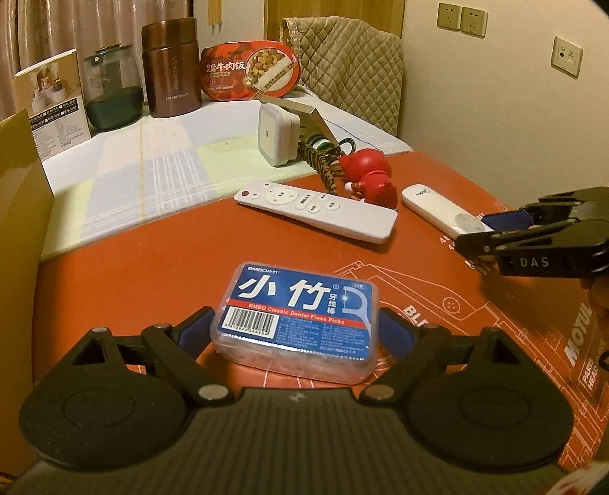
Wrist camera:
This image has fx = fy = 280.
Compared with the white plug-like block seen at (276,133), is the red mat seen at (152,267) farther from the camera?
No
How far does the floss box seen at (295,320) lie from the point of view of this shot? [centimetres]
12.9 centimetres
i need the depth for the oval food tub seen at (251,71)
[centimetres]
49.9 centimetres
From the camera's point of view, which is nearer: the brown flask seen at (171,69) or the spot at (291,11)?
The brown flask seen at (171,69)
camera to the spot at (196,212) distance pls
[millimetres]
250 millimetres
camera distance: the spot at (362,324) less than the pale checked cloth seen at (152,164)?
Yes
